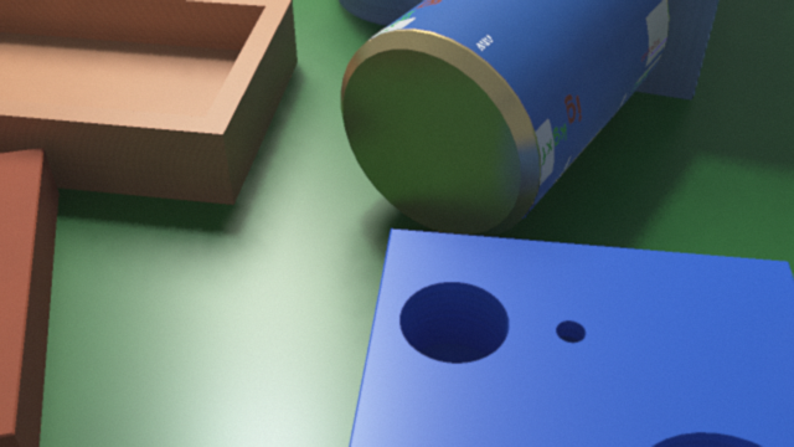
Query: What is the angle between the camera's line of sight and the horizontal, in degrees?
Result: 41
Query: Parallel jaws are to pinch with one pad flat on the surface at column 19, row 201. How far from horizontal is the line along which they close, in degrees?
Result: 90
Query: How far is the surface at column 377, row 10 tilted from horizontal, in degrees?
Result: 83
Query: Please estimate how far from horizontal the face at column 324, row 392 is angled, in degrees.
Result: 0
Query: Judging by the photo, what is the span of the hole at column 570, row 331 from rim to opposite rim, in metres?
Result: 0.007
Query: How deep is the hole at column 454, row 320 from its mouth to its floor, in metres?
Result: 0.025
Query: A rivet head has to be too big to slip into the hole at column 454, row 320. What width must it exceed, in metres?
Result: 0.028
